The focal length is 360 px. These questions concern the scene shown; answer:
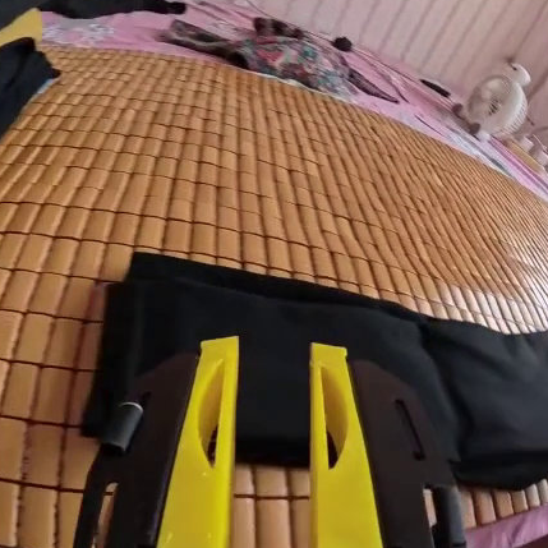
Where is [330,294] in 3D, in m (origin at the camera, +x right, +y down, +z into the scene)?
(0.052, 0.018, 0.333)

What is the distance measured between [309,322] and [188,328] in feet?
0.336

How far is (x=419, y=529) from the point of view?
0.056 meters

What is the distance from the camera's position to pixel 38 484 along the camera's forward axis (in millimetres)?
170

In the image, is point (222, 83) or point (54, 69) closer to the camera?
point (54, 69)

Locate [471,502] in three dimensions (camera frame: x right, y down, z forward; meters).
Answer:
(0.180, 0.197, 0.247)

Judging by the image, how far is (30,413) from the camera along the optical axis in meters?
0.197

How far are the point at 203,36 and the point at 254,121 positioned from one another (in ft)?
1.656

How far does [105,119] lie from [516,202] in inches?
38.63

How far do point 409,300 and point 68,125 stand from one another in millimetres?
497

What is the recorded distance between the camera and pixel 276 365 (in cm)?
26.4

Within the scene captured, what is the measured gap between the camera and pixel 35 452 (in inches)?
7.14

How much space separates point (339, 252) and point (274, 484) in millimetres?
268

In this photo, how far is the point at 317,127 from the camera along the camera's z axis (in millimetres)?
664

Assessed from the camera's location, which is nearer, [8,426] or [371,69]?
[8,426]

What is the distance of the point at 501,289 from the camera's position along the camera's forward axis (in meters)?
0.504

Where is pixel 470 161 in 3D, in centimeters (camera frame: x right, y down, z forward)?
(54.9, -33.8, 91.8)

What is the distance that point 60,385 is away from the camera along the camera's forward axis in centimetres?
21.7

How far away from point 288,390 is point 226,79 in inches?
26.47

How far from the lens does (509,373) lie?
1.115 feet

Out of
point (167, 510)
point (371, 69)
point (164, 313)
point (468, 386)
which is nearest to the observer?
point (167, 510)

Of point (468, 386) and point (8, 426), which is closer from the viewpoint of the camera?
point (8, 426)

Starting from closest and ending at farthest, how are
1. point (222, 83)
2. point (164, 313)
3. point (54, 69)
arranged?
1. point (164, 313)
2. point (54, 69)
3. point (222, 83)
